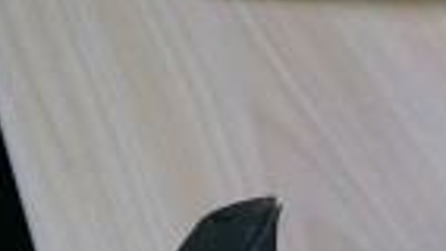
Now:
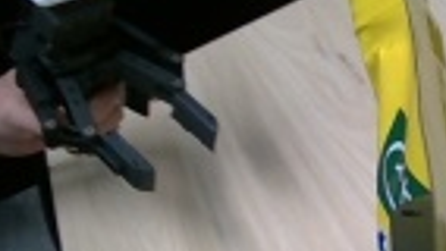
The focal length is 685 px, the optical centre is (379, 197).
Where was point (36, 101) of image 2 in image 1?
out of view
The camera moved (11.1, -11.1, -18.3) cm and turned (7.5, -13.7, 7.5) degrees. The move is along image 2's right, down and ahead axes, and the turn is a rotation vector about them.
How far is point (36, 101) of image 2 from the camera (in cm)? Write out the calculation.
In image 1: out of view, so can't triangulate
Estimated depth ~ 41.8 cm
